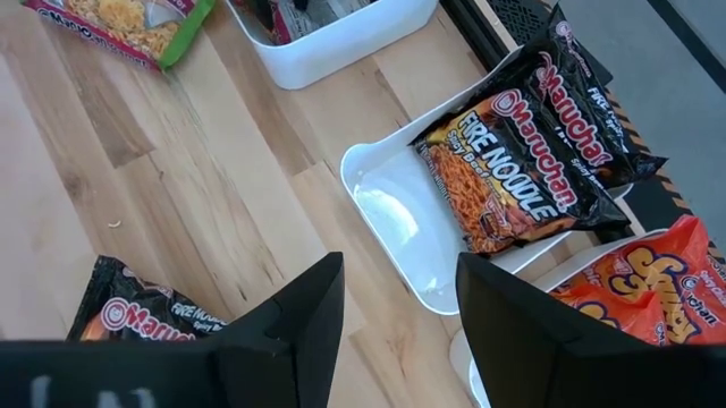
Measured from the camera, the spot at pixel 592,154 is 252 mm away.
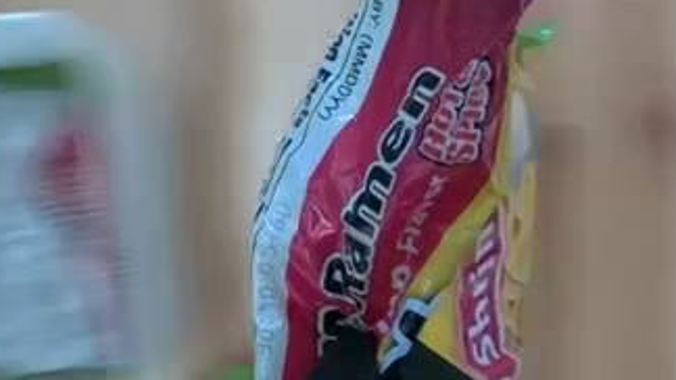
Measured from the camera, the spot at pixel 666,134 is 273 mm away.
